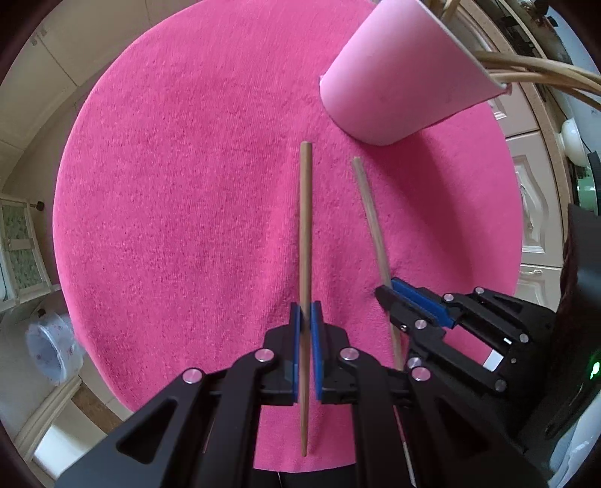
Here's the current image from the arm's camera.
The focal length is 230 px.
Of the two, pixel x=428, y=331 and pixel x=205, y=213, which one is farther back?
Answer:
pixel x=205, y=213
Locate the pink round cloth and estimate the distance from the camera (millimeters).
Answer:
x=180, y=188, 108 millimetres
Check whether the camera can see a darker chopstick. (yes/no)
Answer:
yes
